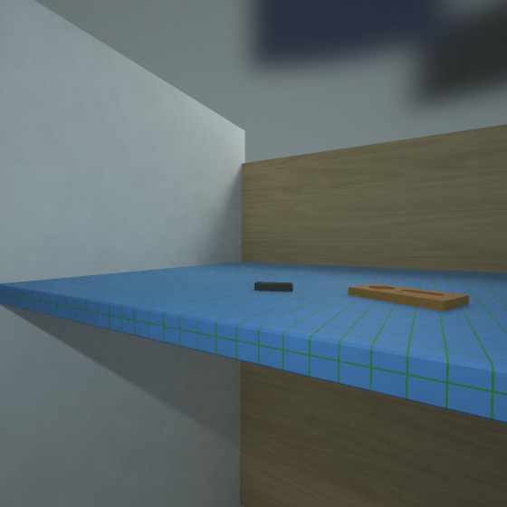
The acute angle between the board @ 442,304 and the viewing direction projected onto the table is 36 degrees.
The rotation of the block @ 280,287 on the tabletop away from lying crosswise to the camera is 11 degrees.
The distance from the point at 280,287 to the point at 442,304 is 19 centimeters.
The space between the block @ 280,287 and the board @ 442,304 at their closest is 7 centimeters.
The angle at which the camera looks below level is 2 degrees.
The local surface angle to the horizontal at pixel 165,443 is 90 degrees.
